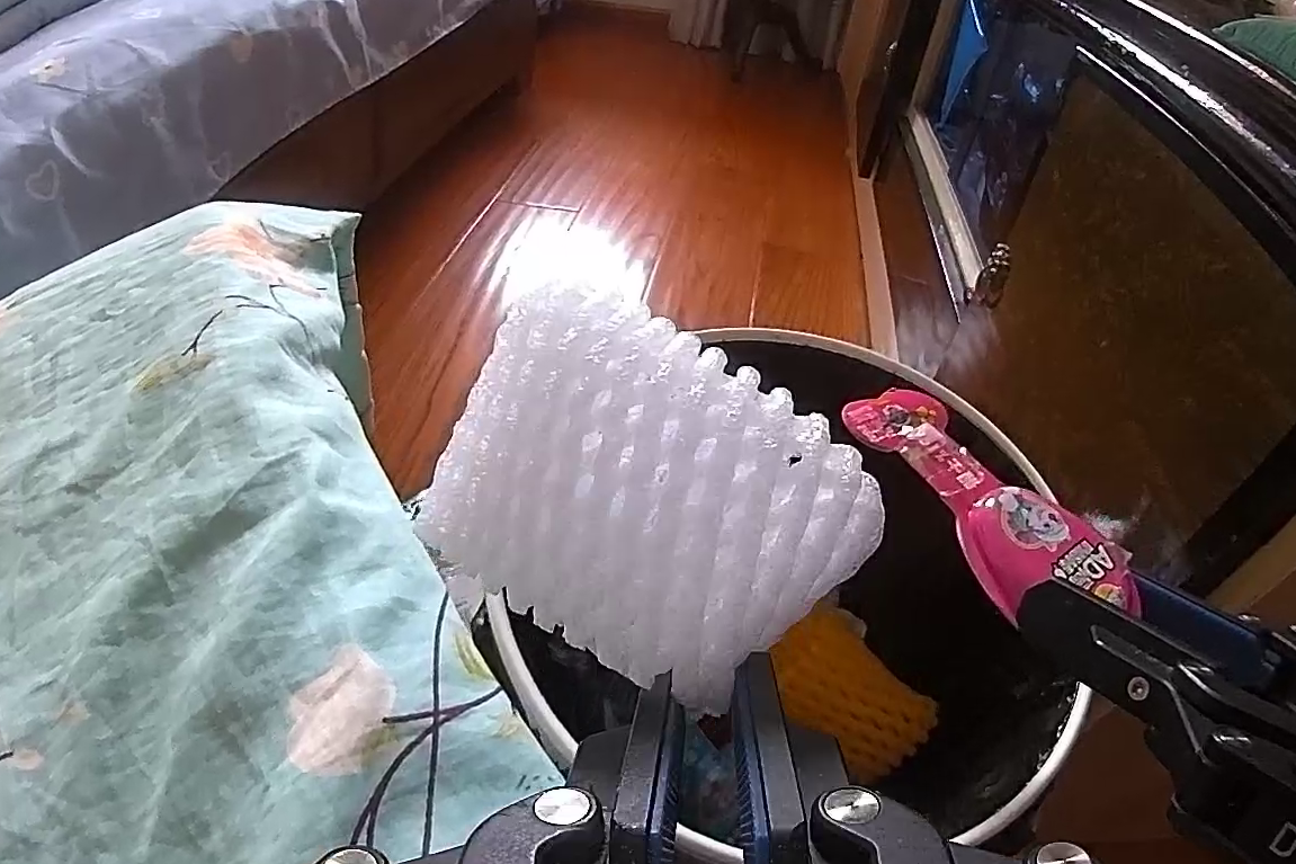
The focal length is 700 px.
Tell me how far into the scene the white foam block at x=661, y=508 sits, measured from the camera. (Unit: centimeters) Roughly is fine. 10 centimeters
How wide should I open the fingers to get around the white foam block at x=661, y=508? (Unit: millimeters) 69 millimeters
